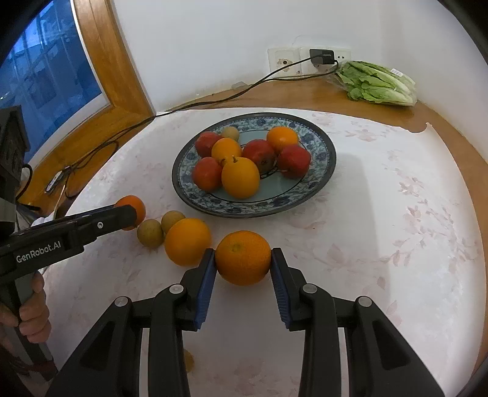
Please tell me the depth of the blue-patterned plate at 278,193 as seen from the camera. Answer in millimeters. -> Estimated at 165 mm.
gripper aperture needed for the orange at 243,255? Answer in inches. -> The orange at 243,255: about 1.3 in.
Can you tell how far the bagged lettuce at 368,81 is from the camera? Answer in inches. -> Looks like 10.4 in.
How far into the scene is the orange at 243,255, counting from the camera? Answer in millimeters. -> Roughly 102 mm from the viewpoint.
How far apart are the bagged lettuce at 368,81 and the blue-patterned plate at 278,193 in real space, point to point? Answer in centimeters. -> Around 35.3 cm.
